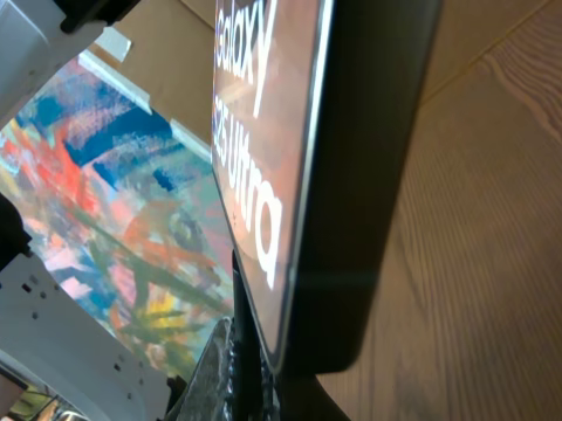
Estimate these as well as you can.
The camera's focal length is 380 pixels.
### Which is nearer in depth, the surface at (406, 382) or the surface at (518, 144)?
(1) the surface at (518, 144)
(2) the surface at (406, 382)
2

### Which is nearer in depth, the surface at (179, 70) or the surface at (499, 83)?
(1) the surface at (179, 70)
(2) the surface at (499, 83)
2

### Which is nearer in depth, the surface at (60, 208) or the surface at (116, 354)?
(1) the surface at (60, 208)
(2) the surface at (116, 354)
2

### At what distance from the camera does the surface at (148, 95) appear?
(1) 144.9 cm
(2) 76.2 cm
2

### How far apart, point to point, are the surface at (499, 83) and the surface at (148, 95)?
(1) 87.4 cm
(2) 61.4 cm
2

